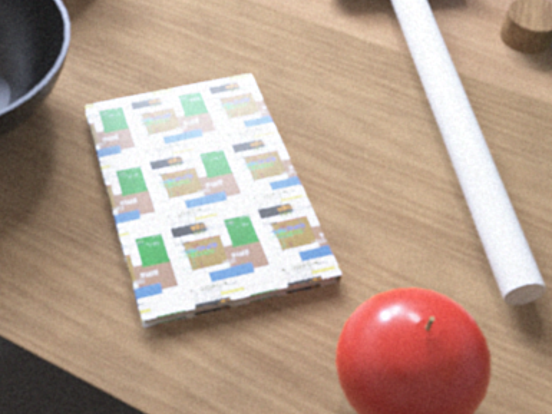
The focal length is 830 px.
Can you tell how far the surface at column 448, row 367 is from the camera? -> It's about 422 millimeters away.
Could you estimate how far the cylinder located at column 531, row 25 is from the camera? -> About 664 millimeters.
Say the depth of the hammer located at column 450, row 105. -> About 601 millimeters from the camera.
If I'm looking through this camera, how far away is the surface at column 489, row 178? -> 560 millimeters, roughly.
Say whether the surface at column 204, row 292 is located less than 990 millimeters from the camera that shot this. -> yep
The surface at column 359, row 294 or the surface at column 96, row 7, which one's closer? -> The surface at column 359, row 294, I think.
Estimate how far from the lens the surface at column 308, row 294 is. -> That's 523 millimeters.
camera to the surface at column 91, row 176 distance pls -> That's 566 millimeters.
